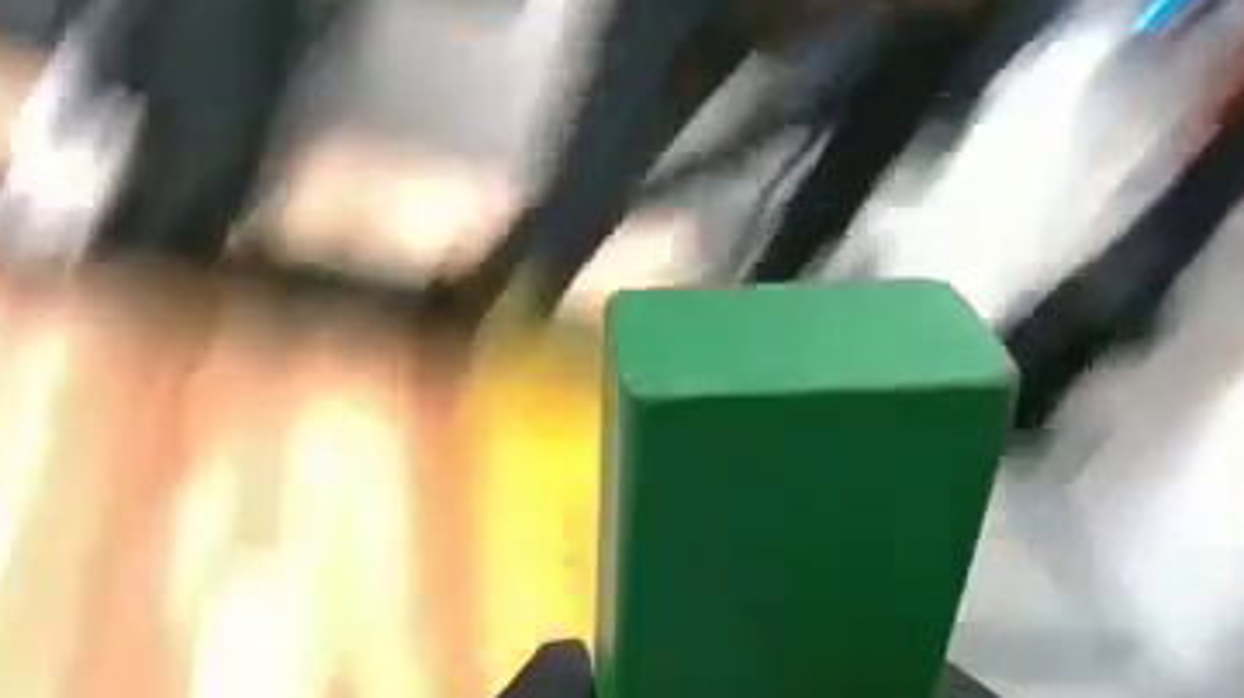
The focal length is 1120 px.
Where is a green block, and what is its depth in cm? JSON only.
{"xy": [806, 399], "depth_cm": 6.7}
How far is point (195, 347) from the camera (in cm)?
59.9
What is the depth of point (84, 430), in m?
0.533
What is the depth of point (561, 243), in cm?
15.3
